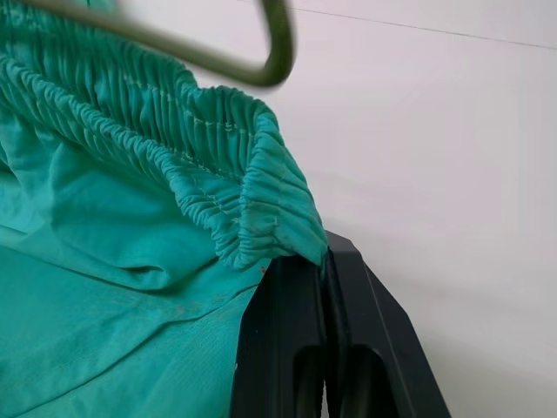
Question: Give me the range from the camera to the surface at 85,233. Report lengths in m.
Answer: ~0.123 metres

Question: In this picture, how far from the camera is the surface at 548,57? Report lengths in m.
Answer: ~0.240 metres

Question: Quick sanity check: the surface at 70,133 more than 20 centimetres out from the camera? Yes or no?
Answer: No

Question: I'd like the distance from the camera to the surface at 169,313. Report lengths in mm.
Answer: ~111 millimetres

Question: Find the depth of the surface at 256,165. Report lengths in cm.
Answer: ~7.3 centimetres

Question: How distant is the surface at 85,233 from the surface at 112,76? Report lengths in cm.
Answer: ~6.1 centimetres

